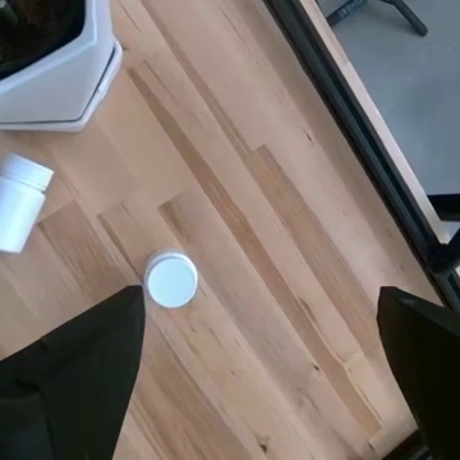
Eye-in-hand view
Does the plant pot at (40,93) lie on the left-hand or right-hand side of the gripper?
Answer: left
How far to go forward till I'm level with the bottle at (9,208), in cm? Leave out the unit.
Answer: 19.6
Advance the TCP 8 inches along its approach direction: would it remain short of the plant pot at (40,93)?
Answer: Nope
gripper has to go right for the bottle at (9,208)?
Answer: Nope
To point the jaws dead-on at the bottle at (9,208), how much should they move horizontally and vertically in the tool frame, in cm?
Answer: left 17.4; down 3.7
